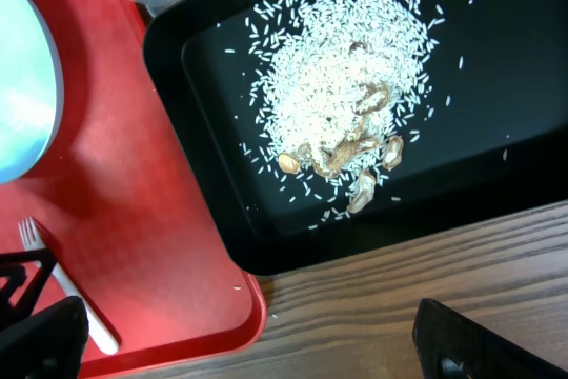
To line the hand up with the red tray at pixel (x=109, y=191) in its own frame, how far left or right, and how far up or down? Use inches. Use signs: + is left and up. [4.8, -2.1]
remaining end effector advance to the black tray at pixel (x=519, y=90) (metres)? 0.149
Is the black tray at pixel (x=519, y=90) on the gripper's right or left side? right
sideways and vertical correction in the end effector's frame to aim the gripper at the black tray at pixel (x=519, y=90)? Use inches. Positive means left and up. [-6.6, 1.6]
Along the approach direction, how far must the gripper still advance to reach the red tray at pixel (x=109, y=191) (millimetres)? 193
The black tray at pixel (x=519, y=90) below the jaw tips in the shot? no
